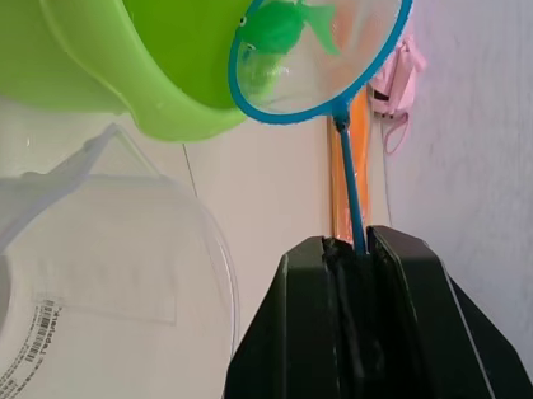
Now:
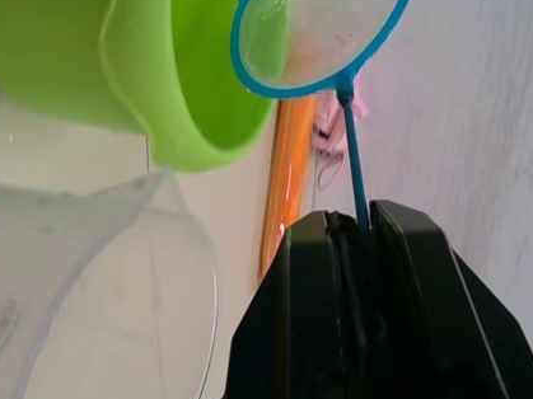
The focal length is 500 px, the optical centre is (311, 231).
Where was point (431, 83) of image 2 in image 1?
[495, 18]
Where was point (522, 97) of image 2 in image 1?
out of view
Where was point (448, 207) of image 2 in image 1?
out of view
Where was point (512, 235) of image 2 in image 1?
out of view
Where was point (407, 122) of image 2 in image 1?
[474, 66]
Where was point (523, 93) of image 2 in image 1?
out of view
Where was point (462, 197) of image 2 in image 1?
out of view
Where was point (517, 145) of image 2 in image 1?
out of view
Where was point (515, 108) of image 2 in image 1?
out of view
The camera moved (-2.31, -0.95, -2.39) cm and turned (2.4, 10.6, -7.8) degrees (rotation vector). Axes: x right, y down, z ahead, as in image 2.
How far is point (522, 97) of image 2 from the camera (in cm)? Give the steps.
Same point in image 1: out of view, so can't triangulate
Estimated depth: about 65.4 cm
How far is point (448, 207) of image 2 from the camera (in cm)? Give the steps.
Same point in image 1: out of view, so can't triangulate
Estimated depth: about 73.5 cm
